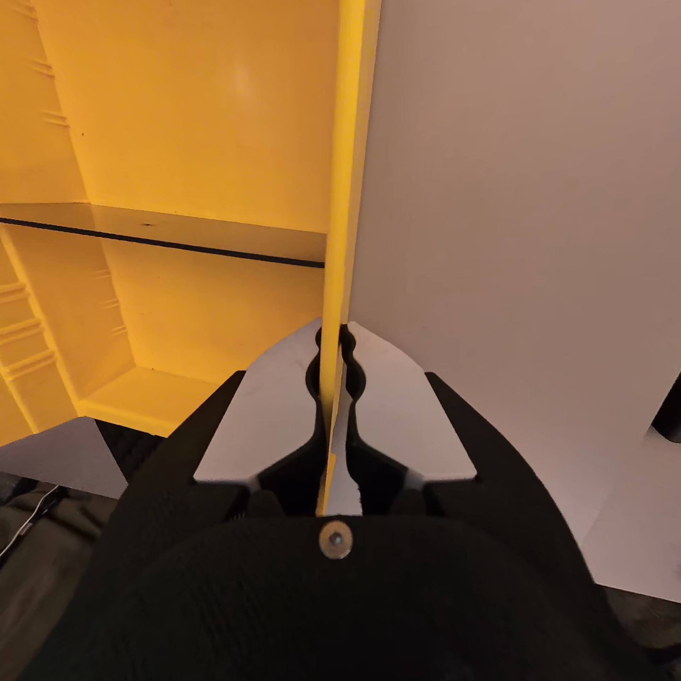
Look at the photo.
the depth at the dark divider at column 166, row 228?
That's 0.159 m.

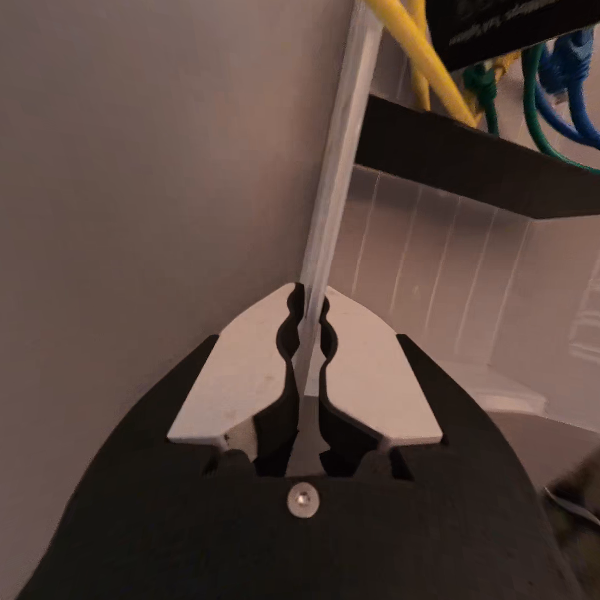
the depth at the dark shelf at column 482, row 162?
That's 0.148 m.

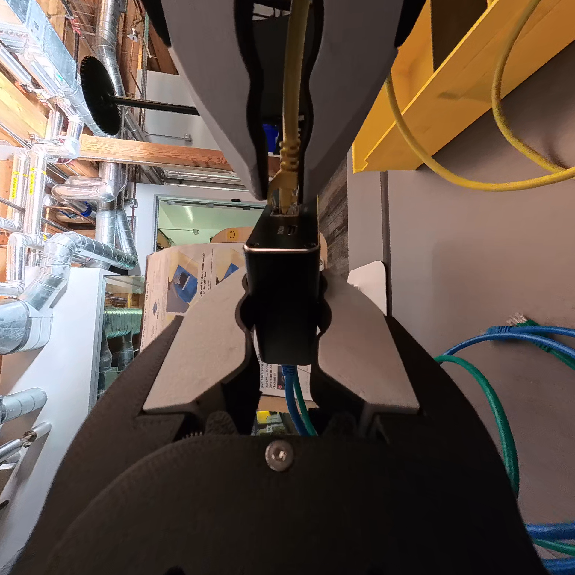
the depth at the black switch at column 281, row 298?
That's 0.096 m.

